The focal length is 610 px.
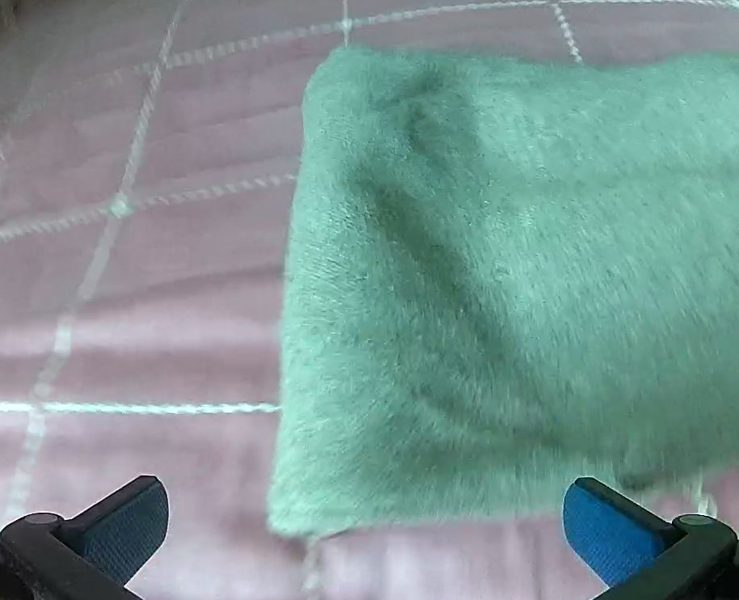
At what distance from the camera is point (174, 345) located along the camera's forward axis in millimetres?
303

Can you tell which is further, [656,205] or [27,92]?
[27,92]

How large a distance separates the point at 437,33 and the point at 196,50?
204 millimetres

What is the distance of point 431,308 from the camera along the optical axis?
0.824 ft

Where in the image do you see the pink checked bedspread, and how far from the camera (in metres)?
[61,230], 0.381 metres

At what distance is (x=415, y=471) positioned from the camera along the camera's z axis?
0.710ft

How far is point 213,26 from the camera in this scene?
490mm

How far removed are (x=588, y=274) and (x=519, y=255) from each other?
0.031 metres

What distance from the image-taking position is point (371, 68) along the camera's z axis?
0.333m

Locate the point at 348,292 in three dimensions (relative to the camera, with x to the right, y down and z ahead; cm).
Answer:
(-0.9, -0.3, 25.3)

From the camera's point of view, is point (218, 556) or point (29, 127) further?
point (29, 127)

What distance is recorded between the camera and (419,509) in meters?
0.215

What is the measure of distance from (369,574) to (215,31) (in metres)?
0.456

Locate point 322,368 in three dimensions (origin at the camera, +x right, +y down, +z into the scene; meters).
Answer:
(-0.019, 0.027, 0.238)

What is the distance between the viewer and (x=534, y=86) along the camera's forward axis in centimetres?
31.7

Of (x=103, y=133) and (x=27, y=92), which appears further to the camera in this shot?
(x=27, y=92)

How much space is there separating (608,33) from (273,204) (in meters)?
0.272

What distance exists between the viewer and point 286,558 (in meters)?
0.223
